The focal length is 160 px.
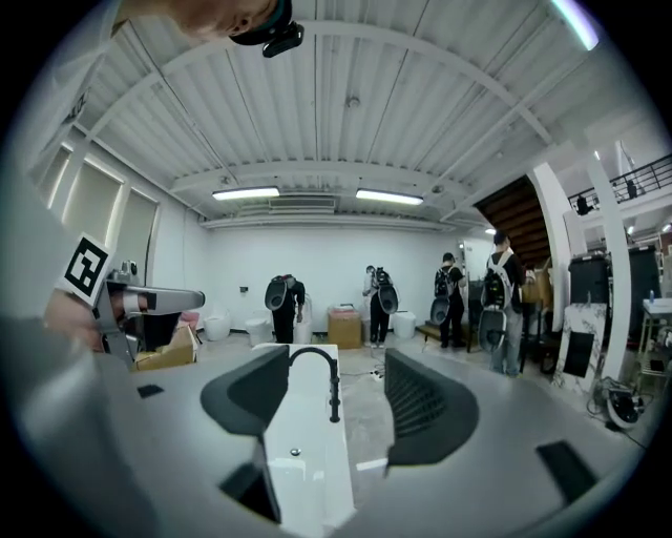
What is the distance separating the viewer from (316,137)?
166.0 centimetres

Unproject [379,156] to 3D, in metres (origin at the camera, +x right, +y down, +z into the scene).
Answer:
(0.612, -1.630, 1.998)

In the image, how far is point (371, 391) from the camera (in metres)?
1.411

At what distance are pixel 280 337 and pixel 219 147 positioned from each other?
302.3 centimetres

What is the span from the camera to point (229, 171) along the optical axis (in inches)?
73.81

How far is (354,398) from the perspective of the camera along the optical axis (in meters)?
1.296

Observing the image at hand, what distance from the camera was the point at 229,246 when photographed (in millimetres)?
3404

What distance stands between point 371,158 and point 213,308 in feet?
13.836

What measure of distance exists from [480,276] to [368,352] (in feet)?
14.594

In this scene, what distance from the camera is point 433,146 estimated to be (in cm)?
168.1

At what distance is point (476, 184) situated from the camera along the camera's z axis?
2.235 meters

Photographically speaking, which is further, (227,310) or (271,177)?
(227,310)

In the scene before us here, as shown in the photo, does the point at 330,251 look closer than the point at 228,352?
No

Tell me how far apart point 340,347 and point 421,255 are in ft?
9.990

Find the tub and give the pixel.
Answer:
[306,463]

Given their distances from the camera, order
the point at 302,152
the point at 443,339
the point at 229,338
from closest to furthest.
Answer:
1. the point at 302,152
2. the point at 443,339
3. the point at 229,338

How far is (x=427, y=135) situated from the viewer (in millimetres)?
1506

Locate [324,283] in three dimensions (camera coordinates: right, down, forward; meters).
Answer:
(-0.296, 0.377, 3.562)
